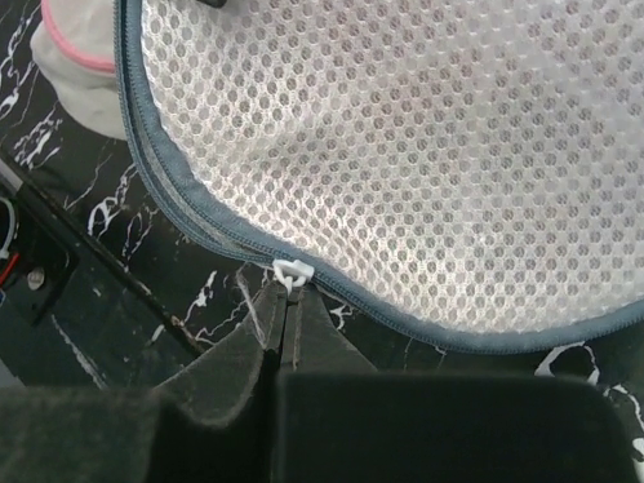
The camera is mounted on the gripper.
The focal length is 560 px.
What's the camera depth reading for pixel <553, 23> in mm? 132 millimetres.
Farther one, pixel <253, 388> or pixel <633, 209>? Pixel <633, 209>.
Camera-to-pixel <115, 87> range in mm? 363 millimetres.
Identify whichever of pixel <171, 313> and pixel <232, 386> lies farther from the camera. Pixel <171, 313>.
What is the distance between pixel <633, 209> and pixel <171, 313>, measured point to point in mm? 318 millimetres.
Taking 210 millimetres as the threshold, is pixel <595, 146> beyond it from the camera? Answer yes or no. No.
